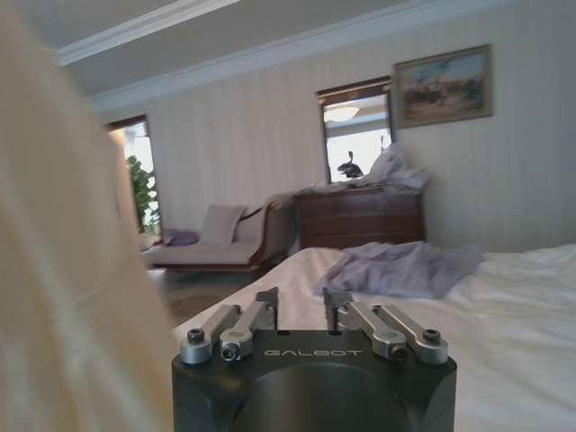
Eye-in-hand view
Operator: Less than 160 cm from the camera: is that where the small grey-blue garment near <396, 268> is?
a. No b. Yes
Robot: b
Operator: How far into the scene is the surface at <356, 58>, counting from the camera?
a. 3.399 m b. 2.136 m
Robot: a
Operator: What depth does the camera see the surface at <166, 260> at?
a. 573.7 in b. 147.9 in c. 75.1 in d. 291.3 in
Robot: b
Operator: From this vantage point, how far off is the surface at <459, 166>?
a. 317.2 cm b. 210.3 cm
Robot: a
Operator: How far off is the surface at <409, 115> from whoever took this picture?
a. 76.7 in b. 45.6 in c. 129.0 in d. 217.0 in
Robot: c
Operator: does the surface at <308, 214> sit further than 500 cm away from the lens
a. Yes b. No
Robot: b
